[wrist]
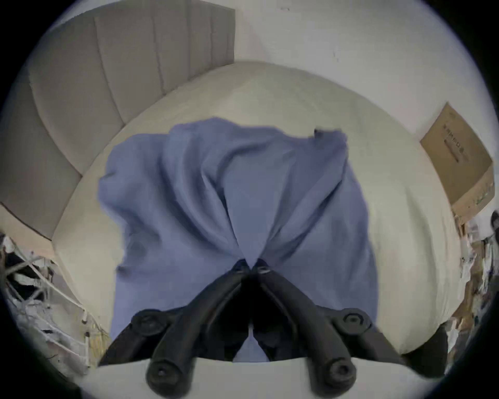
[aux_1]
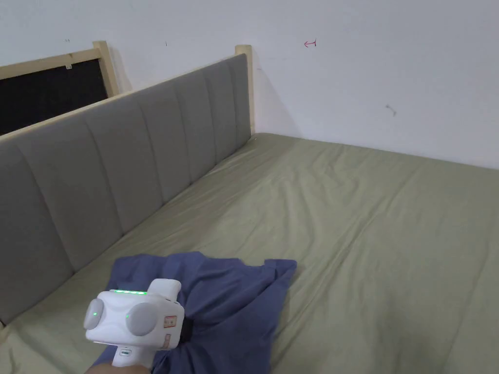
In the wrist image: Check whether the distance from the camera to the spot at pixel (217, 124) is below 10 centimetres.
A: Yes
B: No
B
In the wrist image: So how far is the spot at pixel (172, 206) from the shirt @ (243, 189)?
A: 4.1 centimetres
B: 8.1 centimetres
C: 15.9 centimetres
B
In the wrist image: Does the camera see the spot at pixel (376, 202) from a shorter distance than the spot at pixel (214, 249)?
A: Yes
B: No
B
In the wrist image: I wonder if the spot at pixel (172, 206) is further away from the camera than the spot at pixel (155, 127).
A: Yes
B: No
B
